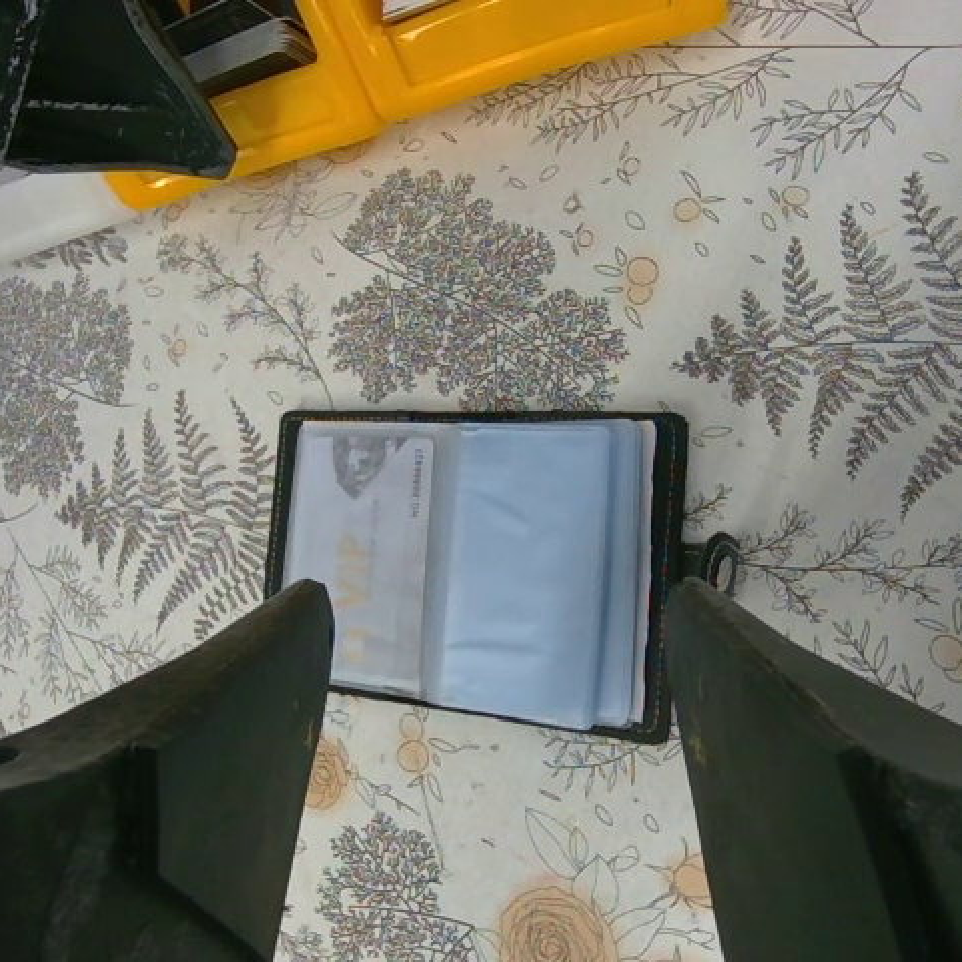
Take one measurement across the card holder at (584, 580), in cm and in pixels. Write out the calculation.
Physical size ≈ 10.0 cm
Opposite edges: (463, 710), (485, 415)
Size in the image = √((485 − 463)² + (710 − 415)²) = 296 px
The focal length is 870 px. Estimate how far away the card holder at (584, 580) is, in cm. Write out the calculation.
Distance from the camera = focal length × physical size / size in the image = 870 × 10.0 / 296 = 29.4 cm
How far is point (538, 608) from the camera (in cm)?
28.1
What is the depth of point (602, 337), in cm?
29.3
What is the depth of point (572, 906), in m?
0.278
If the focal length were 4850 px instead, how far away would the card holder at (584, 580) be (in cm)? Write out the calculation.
Distance from the camera = focal length × physical size / size in the image = 4850 × 10.0 / 296 = 163.9 cm
